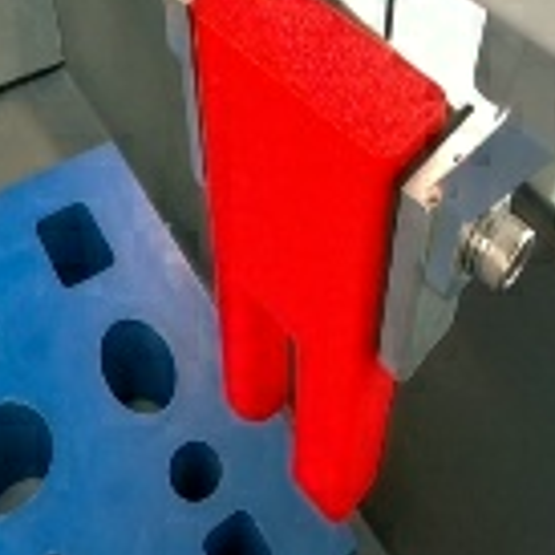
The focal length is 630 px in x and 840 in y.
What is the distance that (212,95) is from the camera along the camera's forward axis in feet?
0.44

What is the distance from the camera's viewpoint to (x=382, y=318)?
13.4 cm

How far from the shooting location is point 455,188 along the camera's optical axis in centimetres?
10.6

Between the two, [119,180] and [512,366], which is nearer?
[512,366]

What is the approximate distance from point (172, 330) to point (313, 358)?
0.16m

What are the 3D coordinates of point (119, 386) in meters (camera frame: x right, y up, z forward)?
(-0.082, -0.043, 0.327)

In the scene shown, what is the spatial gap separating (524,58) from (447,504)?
212mm

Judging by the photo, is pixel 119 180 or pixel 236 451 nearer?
pixel 236 451

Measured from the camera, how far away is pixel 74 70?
1.593 feet

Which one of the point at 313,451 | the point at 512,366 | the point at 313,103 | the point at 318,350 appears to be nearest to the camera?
the point at 313,103

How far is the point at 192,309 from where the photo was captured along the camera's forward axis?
313 mm

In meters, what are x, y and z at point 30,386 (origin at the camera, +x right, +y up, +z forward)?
(-0.111, -0.037, 0.282)

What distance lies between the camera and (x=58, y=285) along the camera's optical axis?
1.033 feet

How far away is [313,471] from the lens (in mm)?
176

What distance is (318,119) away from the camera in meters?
0.12

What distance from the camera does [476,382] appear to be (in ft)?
0.84

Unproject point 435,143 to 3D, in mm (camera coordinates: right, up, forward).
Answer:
(28, 17, 112)

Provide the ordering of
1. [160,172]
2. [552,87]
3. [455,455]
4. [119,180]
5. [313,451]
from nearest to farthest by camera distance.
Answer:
[552,87] → [313,451] → [455,455] → [119,180] → [160,172]

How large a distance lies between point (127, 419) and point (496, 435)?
0.515 ft

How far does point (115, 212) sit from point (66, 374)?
0.08 m

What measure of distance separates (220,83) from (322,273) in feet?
0.12

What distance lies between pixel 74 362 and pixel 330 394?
6.86 inches

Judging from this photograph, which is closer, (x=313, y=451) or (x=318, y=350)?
(x=318, y=350)
